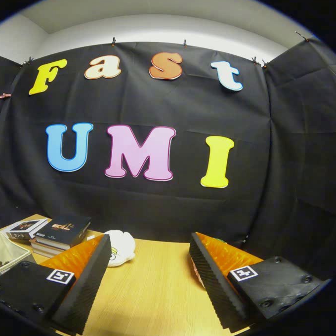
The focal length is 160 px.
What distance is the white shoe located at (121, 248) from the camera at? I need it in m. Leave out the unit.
0.541
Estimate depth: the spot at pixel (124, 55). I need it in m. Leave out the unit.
0.748
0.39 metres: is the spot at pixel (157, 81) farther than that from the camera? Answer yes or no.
Yes.
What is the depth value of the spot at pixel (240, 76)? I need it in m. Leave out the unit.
0.832
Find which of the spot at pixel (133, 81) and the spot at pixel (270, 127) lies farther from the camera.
spot at pixel (270, 127)
